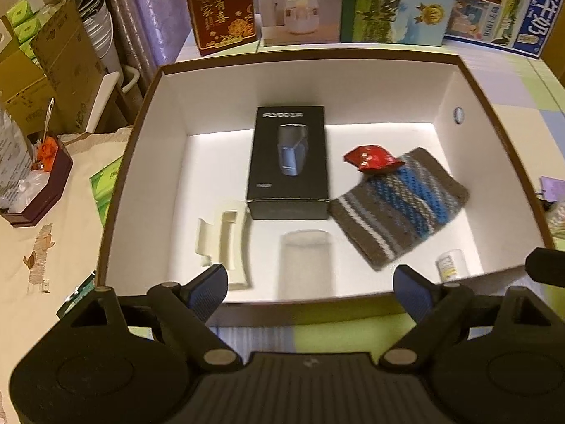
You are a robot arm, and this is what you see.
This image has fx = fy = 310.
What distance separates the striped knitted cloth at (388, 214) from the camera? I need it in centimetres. 30.3 centimetres.
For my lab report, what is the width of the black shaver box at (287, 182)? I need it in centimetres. 7.7 centimetres.
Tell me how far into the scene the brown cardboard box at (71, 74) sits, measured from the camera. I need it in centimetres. 75.5 centimetres.
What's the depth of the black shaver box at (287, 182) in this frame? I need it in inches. 11.5 inches.
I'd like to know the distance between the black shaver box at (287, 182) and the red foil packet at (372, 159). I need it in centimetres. 9.0 centimetres.
